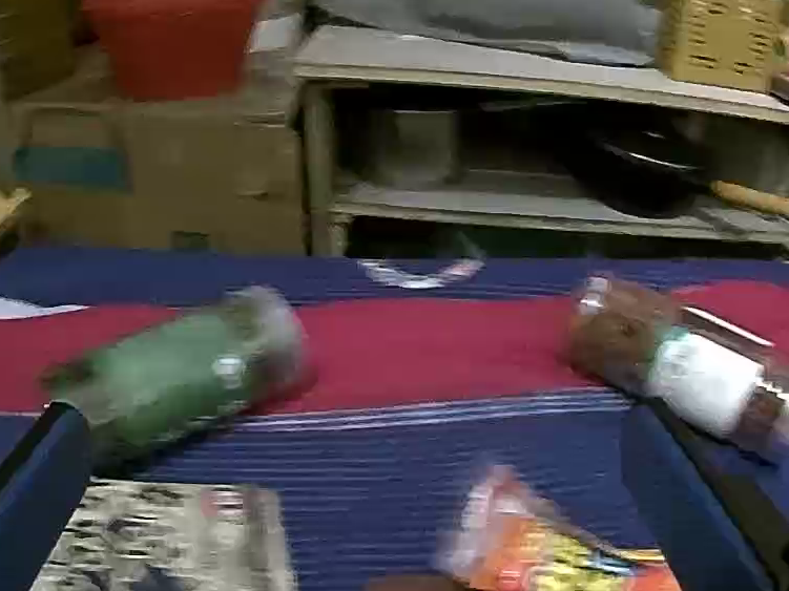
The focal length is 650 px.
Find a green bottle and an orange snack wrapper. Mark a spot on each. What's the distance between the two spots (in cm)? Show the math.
Green bottle: at (184, 362), depth ≈ 29.6 cm
Orange snack wrapper: at (562, 561), depth ≈ 21.4 cm
Gap across the image ≈ 17.1 cm
Depth gap = 29.6 - 21.4 = 8.2 cm
Distance = √(gap across the image² + depth gap²) = √(17.1² + 8.2²) = 19.0 cm
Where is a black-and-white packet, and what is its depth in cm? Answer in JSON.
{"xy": [169, 572], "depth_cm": 22.4}
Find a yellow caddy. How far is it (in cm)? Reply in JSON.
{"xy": [724, 26], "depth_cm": 71.4}
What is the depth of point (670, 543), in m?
0.084
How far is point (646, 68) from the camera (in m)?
0.787
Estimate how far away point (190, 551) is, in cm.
23.4
